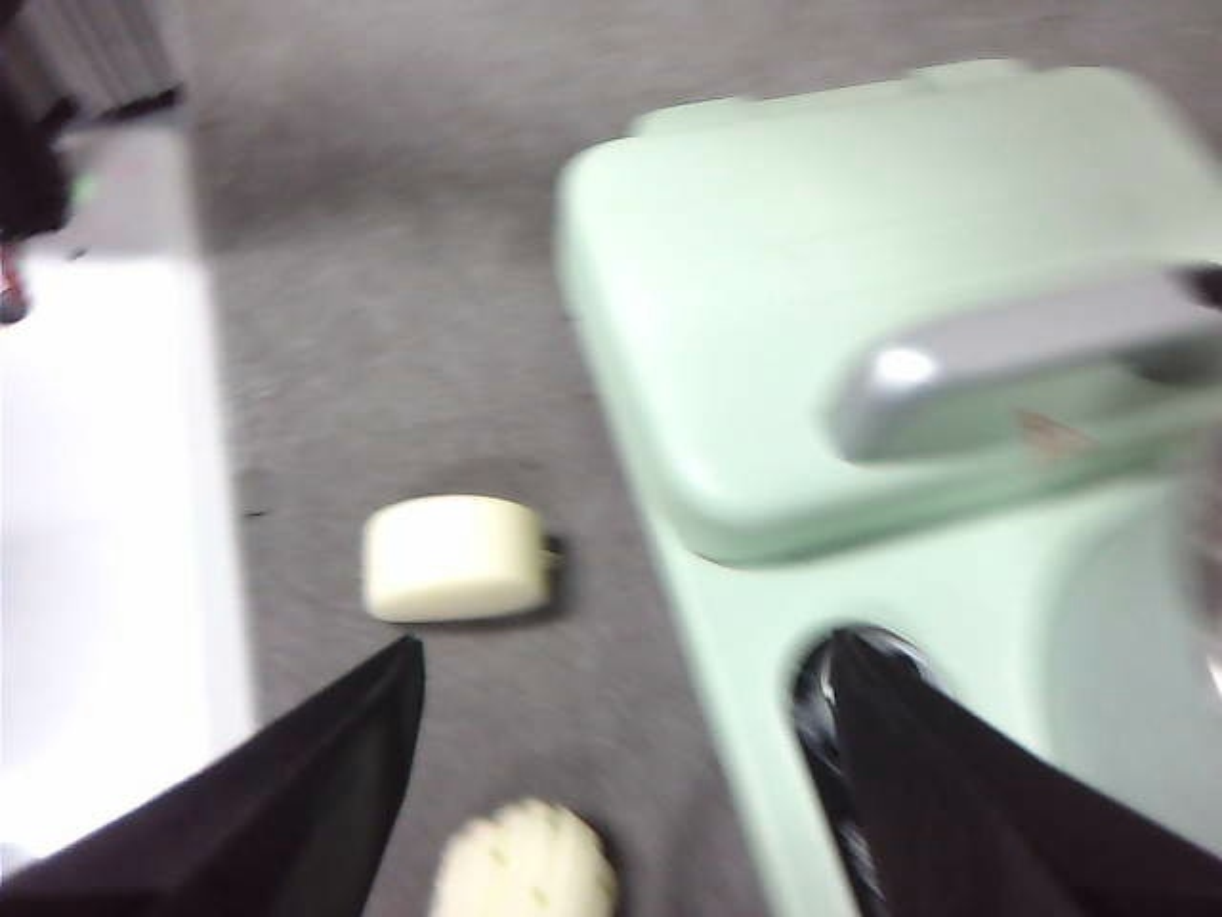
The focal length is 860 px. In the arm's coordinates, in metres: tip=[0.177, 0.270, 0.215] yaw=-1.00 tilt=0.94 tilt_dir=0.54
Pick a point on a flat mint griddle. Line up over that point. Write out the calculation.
Flat mint griddle: at (860, 268)
Where the gripper would land: (603, 850)
Offset right in the picture ~ 0.083 m
Offset up in the picture ~ 0.174 m
Picture right, in the arm's axes = (cos(yaw), sin(yaw)) = (cos(-1.00), sin(-1.00)) = (0.540, -0.841)
Picture up, in the arm's axes = (-sin(yaw), cos(yaw)) = (0.841, 0.540)
Move = offset right * picture right + offset up * picture up = 0.083 * (0.540, -0.841) + 0.174 * (0.841, 0.540) = (0.191, 0.024) m
Target = tip + move = (0.177, 0.270) + (0.191, 0.024) = (0.368, 0.294) m
Distance to move = sqrt(0.191**2 + 0.024**2) = 0.193 m
Lined up to begin with (within 0.02 m)? 0.193 >= 0.02, so no
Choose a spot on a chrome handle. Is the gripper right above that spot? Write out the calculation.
Chrome handle: at (1016, 339)
Where the gripper would land: (603, 850)
Offset right in the picture ~ 0.109 m
Offset up in the picture ~ 0.114 m
Picture right, in the arm's axes = (cos(yaw), sin(yaw)) = (cos(-1.00), sin(-1.00)) = (0.540, -0.841)
Picture up, in the arm's axes = (-sin(yaw), cos(yaw)) = (0.841, 0.540)
Move = offset right * picture right + offset up * picture up = 0.109 * (0.540, -0.841) + 0.114 * (0.841, 0.540) = (0.155, -0.030) m
Target = tip + move = (0.177, 0.270) + (0.155, -0.030) = (0.332, 0.240) m
Distance to move = sqrt(0.155**2 + (-0.030)**2) = 0.158 m
Lined up (within 0.02 m)? 0.158 >= 0.02, so no
